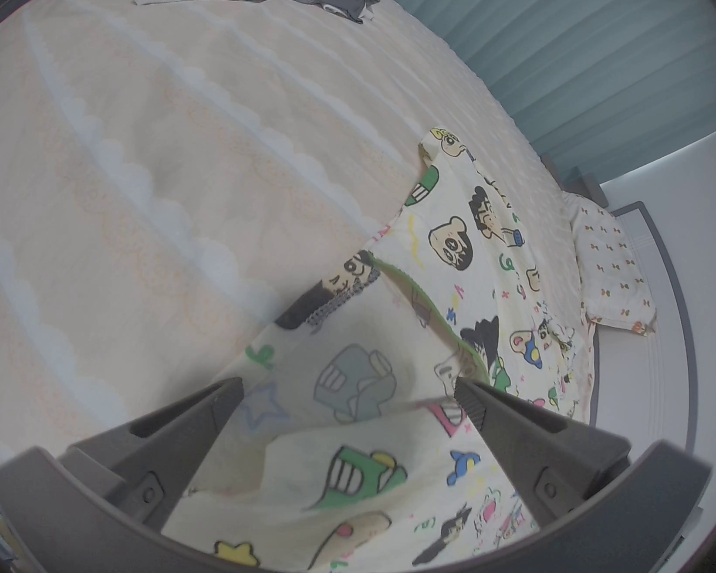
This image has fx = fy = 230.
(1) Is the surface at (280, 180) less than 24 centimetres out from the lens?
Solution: yes
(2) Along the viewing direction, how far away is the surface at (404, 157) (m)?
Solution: 0.176 metres
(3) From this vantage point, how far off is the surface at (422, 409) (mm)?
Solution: 123 millimetres
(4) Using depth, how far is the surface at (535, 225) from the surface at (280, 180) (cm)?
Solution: 46.8 centimetres
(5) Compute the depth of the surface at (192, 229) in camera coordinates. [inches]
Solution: 3.3 inches
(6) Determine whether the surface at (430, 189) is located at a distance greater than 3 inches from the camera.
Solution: yes
